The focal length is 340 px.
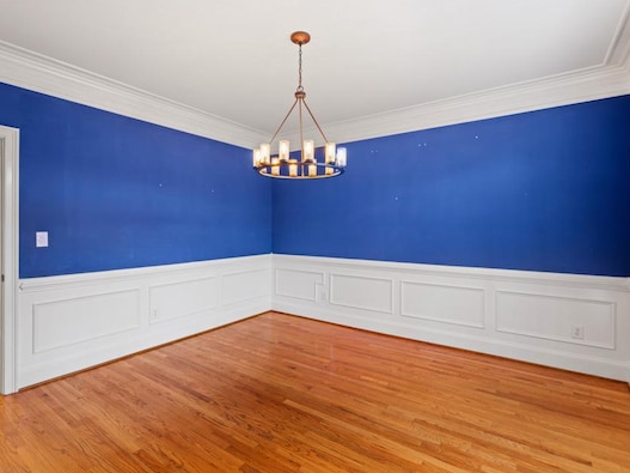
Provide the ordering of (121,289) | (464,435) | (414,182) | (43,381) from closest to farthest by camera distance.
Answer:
(464,435) → (43,381) → (121,289) → (414,182)

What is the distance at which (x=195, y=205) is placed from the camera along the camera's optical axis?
4.37 metres

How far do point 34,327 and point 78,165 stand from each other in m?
1.52

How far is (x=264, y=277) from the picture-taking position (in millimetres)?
5434

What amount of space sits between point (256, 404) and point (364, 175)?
311cm

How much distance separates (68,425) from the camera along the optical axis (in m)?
2.33

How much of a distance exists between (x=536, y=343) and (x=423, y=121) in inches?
107

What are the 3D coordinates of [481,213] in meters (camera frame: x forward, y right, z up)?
(3.87, 1.83, 0.25)

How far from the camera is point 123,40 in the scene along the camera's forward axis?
2562mm

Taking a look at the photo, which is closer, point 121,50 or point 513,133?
point 121,50

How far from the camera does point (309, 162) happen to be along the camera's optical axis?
8.41ft

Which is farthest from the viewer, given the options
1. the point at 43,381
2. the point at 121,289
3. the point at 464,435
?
the point at 121,289

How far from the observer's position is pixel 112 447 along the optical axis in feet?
6.95

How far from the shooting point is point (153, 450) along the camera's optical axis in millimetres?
2098

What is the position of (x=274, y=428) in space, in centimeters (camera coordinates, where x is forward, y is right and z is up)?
(237, -29, -133)

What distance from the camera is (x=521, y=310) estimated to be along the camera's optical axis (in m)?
3.67

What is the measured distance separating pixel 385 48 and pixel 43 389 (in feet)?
13.3

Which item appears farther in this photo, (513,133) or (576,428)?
(513,133)

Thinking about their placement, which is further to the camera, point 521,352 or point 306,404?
point 521,352

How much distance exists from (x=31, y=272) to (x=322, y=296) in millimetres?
3386

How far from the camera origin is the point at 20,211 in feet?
9.23

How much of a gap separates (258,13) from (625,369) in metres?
4.26

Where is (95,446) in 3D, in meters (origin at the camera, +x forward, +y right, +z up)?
(2.13, -1.41, -1.34)
